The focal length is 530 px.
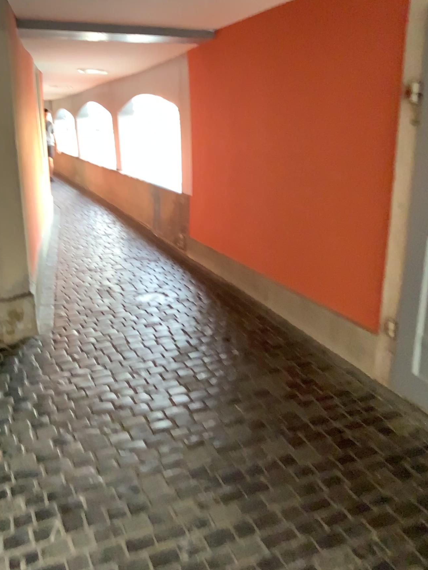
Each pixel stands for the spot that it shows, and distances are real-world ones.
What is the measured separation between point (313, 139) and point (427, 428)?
1.80 m

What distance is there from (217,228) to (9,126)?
209 centimetres

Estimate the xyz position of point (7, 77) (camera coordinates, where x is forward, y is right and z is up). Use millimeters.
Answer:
(3191, -1249, 1255)

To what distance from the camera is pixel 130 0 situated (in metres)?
3.14

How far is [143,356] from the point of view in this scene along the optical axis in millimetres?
3231

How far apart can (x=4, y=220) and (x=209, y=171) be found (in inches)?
81.6

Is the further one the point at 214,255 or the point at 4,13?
the point at 214,255

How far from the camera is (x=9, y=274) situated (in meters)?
3.34

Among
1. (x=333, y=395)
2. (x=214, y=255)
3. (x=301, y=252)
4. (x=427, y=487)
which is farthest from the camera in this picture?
(x=214, y=255)

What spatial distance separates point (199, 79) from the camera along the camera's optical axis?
464 centimetres

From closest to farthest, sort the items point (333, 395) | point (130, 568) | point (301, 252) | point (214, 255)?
point (130, 568) < point (333, 395) < point (301, 252) < point (214, 255)

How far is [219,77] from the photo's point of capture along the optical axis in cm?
433

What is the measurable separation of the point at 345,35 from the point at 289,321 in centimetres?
185

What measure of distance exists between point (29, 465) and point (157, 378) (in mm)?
894

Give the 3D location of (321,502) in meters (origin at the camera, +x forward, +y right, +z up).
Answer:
(2.04, 0.42, -0.84)

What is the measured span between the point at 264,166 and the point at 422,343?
186 centimetres

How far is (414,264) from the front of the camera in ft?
8.32

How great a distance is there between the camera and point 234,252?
4537 millimetres

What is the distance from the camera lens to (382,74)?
2.64m

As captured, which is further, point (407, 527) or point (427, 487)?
point (427, 487)

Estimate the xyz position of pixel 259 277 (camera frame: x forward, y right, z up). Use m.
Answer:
(4.14, 0.36, 0.06)

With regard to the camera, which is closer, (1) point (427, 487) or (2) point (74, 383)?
(1) point (427, 487)

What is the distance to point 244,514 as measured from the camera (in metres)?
1.97
